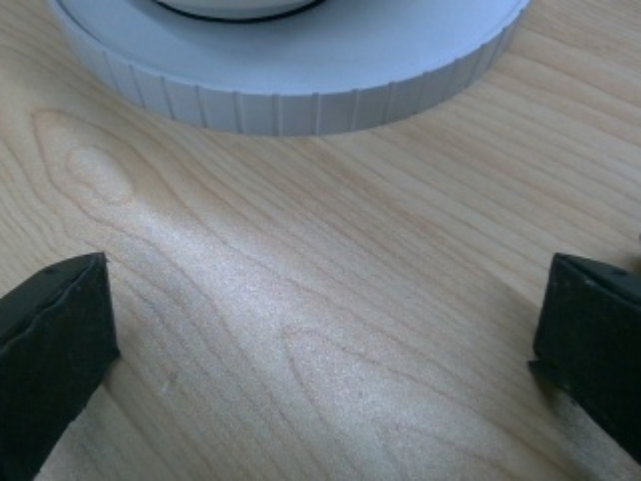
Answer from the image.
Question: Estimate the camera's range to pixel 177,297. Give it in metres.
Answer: 0.098 metres from the camera.

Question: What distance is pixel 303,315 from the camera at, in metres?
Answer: Roughly 0.099 metres.

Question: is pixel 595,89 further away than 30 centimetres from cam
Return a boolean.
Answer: false

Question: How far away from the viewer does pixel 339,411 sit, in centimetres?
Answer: That's 9.0 centimetres.

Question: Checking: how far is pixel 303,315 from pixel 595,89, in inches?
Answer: roughly 4.4 inches

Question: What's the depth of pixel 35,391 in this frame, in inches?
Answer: Estimated at 2.3 inches.

